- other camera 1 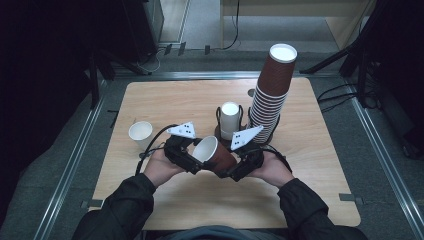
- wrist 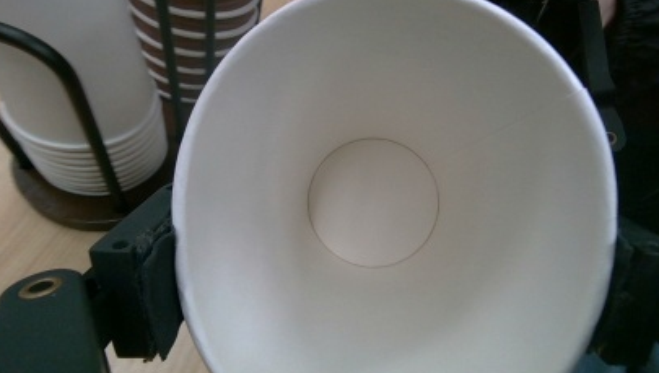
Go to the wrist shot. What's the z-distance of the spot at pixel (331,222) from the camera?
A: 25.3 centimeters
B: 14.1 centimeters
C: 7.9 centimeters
B
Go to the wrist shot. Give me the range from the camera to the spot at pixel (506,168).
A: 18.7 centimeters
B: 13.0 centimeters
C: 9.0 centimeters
C
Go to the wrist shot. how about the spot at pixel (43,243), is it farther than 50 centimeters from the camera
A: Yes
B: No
B
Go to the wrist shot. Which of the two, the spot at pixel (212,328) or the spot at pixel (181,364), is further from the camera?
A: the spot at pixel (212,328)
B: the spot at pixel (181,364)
B
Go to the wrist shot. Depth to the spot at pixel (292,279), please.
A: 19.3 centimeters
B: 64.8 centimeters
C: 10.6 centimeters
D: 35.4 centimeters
C
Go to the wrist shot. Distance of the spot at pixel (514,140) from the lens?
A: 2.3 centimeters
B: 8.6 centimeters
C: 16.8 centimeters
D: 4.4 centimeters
B
